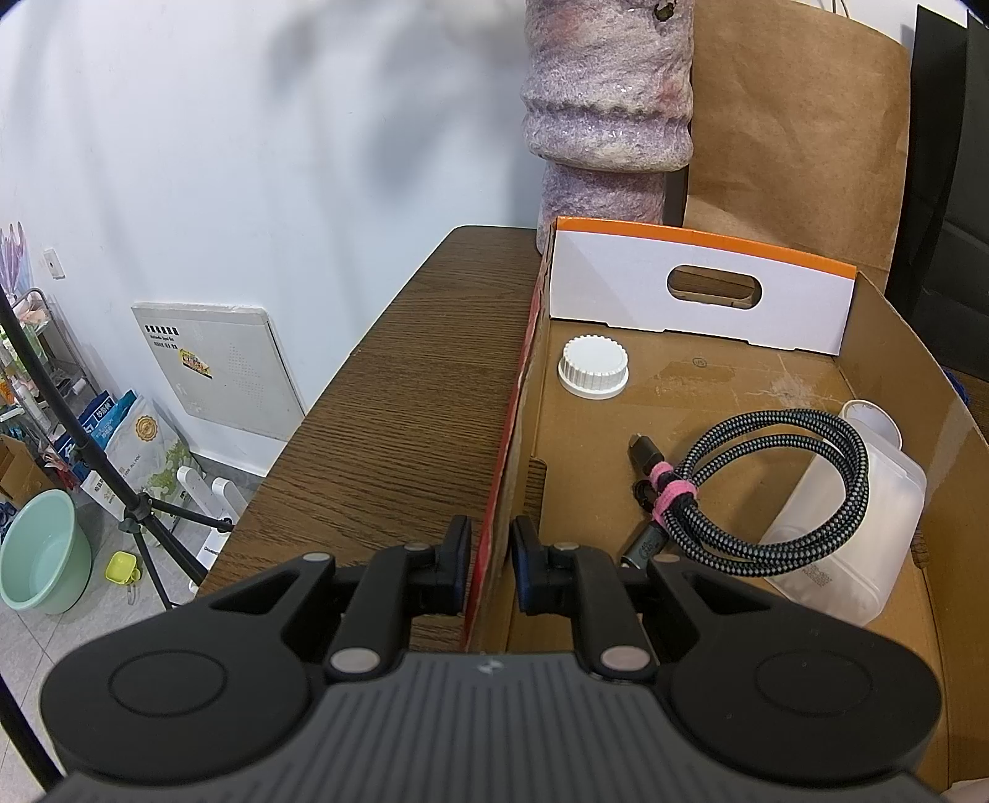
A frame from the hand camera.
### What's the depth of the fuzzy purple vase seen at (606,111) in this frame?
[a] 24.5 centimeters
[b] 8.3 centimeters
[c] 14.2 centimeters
a

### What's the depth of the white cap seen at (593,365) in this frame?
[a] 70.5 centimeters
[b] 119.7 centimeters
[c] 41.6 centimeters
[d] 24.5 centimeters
d

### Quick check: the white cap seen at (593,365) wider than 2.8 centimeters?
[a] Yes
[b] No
a

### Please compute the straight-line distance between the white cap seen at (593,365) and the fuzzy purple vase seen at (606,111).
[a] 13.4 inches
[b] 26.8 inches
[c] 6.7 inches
c

